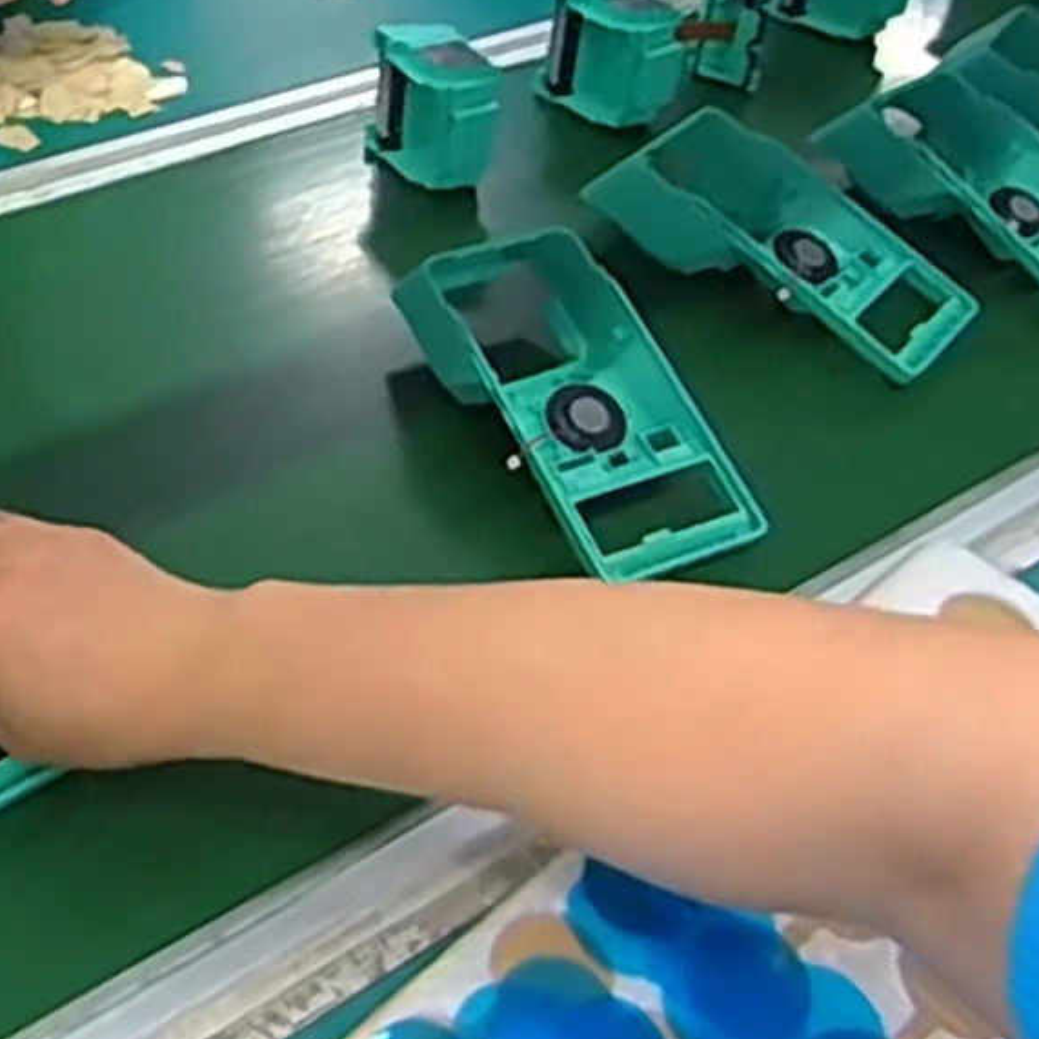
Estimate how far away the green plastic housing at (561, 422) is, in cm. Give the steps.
Edges: (472, 244), (689, 569)
True size ~ 16.9 cm
Apparent size = sqrt((689 - 472)**2 + (569 - 244)**2) = 391 px
Focal length ~ 1360 px
Depth = focal length * true size / apparent size = 1360 * 16.9 / 391 = 58.8 cm
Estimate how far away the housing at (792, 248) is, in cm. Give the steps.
Edges: (642, 145), (929, 368)
True size ~ 18.3 cm
Apparent size = sqrt((929 - 642)**2 + (368 - 145)**2) = 363 px
Depth = focal length * true size / apparent size = 1360 * 18.3 / 363 = 68.6 cm
